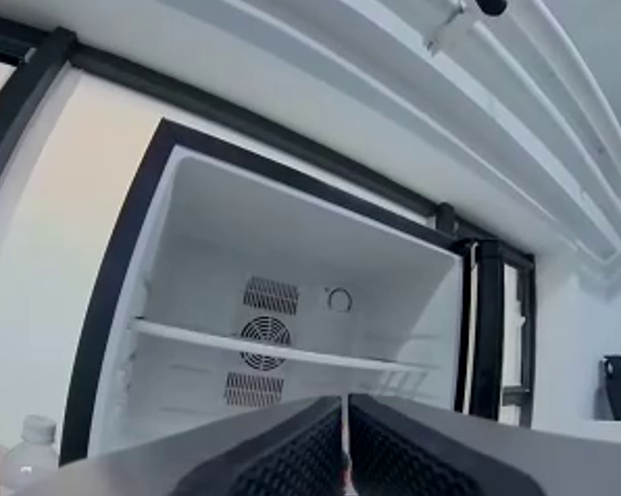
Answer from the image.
please estimate depth for the point at (x=126, y=313)
I need it in cm. Round it.

23 centimetres

Locate a fridge with one point. Write "absent" for anything that's not in the picture.

(x=288, y=319)

